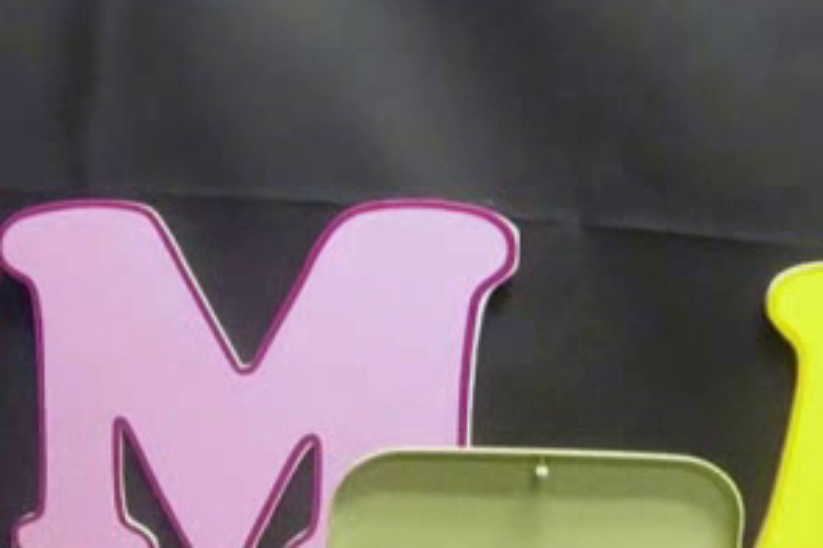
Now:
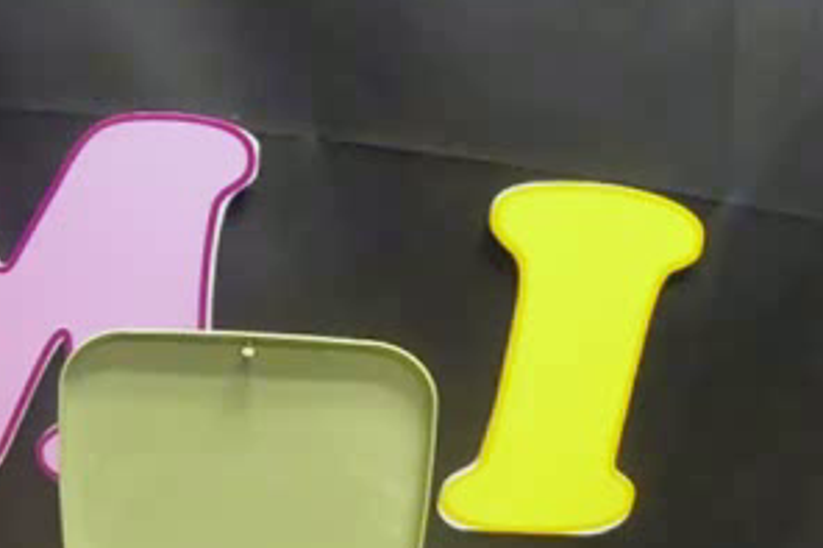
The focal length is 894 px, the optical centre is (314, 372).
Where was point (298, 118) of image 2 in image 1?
[557, 200]
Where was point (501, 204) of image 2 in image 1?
[778, 288]
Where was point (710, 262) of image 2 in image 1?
out of view
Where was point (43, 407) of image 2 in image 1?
[290, 515]
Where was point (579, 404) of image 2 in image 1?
out of view
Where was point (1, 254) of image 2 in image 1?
[243, 355]
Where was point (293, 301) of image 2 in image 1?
[560, 400]
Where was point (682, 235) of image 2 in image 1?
out of view
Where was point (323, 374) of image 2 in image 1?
[622, 491]
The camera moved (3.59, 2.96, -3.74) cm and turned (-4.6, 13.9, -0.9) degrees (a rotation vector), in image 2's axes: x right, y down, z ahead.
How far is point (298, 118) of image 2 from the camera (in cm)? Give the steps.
Match in image 1: (557, 200)
Lens distortion: too large to triangulate
Depth ≈ 57.9 cm
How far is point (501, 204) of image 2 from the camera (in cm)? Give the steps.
Match in image 1: (778, 288)
Lens distortion: too large to triangulate
Depth ≈ 59.4 cm
